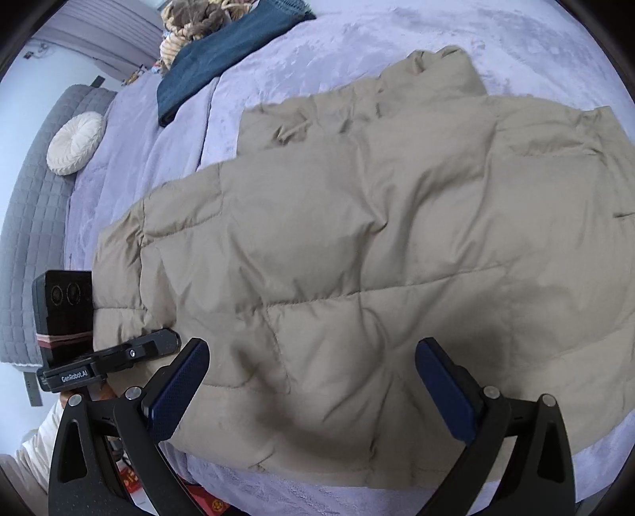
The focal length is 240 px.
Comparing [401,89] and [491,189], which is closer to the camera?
[491,189]

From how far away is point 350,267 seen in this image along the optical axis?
15.8 centimetres

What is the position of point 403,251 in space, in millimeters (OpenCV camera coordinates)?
(58, -12, 146)

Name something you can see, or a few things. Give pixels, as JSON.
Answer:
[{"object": "lilac bed cover", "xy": [397, 39]}, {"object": "round white cushion", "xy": [76, 142]}, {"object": "dark blue folded cloth", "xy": [222, 51]}, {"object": "beige puffer jacket", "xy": [356, 237]}, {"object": "grey quilted headboard", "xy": [28, 218]}]

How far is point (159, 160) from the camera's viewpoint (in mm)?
375

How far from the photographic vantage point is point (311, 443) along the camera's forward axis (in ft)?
0.50

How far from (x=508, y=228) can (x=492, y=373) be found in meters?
0.09

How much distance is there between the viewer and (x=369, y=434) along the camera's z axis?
143 millimetres

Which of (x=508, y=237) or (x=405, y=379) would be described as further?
(x=405, y=379)

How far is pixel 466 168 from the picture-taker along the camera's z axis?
13.1cm

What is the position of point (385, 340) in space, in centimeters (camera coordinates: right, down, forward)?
(4.7, 4.5, 14.7)

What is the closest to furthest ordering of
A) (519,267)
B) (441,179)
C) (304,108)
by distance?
(519,267)
(441,179)
(304,108)

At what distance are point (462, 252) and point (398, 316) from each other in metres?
0.06

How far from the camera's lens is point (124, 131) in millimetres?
529

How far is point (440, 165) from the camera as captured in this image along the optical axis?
0.439 ft

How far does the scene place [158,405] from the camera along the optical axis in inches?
2.28

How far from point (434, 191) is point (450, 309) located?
0.252 feet

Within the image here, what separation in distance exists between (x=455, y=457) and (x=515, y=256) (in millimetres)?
141
